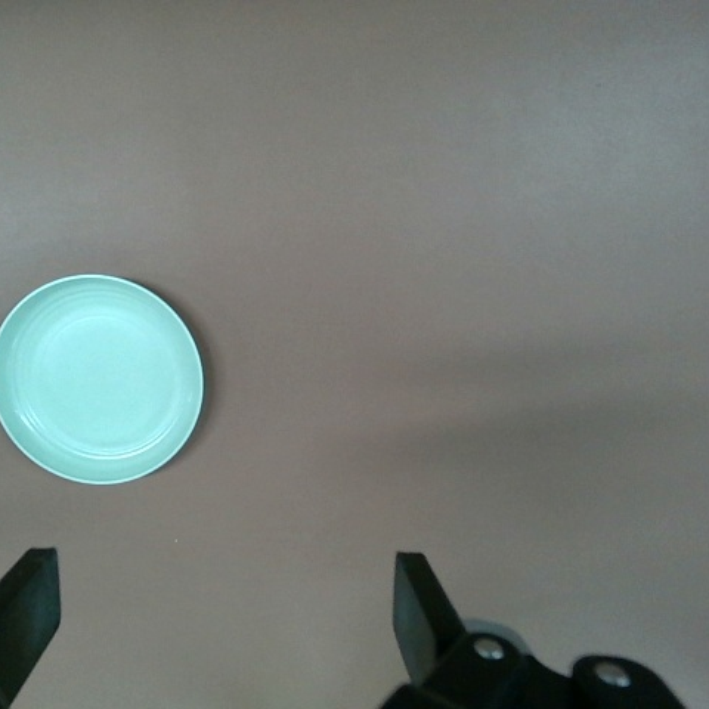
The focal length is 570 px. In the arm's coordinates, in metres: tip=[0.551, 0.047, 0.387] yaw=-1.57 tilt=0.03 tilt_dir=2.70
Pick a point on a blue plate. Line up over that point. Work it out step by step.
Blue plate: pixel (96, 372)
Going straight down, the gripper lands at: (259, 362)
Error right in the image ≈ -0.155 m
Error up in the image ≈ -0.008 m
Image right, in the arm's axes = (cos(yaw), sin(yaw)) = (cos(-1.57), sin(-1.57)) = (0.001, -1.000)
Image up, in the arm's axes = (-sin(yaw), cos(yaw)) = (1.000, 0.001)
Move = error right × image right + error up × image up = -0.155 × (0.001, -1.000) + (-0.008) × (1.000, 0.001) = (-0.008, 0.155) m
Target = tip + move = (0.551, 0.047) + (-0.008, 0.155) = (0.543, 0.202) m
Distance to move = √((-0.008)² + 0.155²) = 0.155 m
Lined up already (within 0.02 m)? 0.155 ≥ 0.02, so no
